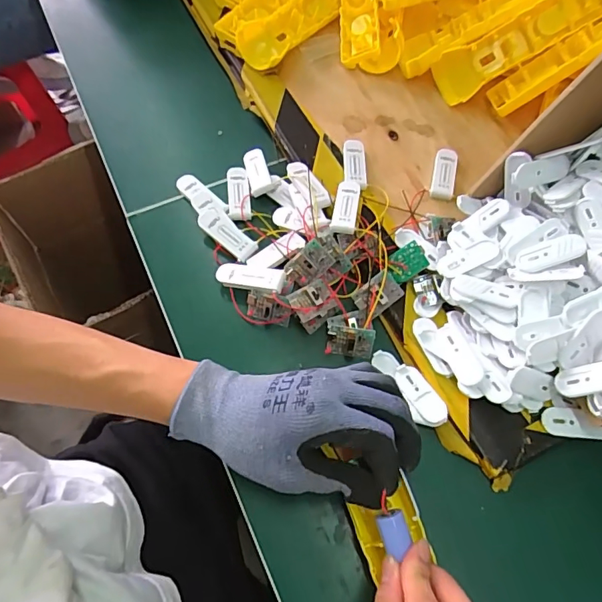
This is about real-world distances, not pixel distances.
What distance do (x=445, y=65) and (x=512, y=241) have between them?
8.26 inches

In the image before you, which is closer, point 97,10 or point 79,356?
point 79,356

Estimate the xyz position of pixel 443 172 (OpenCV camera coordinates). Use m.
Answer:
(0.130, -0.117, 0.434)

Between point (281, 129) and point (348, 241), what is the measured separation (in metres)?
0.148

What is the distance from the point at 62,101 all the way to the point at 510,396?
5.241 feet

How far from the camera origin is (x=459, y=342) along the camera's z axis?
0.353 meters

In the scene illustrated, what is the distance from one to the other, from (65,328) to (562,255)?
0.368 m

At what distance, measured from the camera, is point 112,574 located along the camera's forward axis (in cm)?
39.5

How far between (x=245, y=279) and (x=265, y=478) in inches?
6.27

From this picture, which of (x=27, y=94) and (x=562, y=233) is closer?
(x=562, y=233)

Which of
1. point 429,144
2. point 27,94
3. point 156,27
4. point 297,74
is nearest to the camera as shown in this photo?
point 429,144

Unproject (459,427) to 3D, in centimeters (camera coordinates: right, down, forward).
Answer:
(11.4, 9.1, 34.4)

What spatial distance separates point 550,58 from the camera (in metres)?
0.443

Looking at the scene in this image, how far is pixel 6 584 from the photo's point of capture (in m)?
0.335

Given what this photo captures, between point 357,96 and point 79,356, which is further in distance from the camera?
point 357,96

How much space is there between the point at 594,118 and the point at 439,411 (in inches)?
9.27

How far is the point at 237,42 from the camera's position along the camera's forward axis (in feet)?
1.630

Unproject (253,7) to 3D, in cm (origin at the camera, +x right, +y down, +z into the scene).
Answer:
(-5.2, -31.7, 51.5)

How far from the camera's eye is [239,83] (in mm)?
505

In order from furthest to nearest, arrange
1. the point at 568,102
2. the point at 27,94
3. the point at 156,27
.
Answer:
the point at 27,94
the point at 156,27
the point at 568,102

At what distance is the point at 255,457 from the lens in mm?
296

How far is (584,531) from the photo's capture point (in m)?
0.324

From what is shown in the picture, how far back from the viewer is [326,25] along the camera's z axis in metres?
0.515
